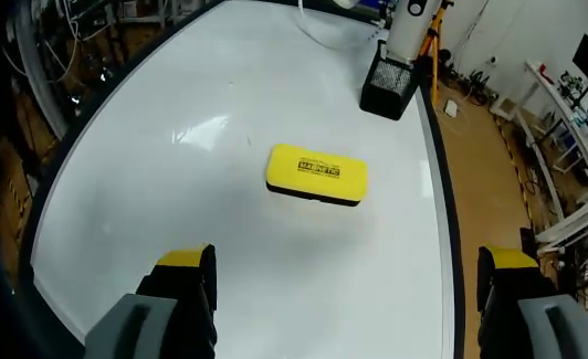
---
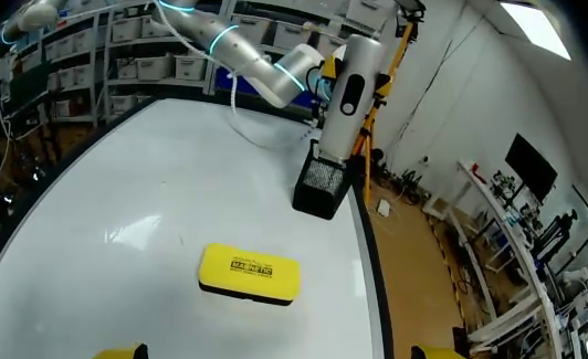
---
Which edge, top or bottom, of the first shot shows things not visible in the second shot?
bottom
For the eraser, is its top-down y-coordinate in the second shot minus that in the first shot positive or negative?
positive
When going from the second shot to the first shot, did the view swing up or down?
down
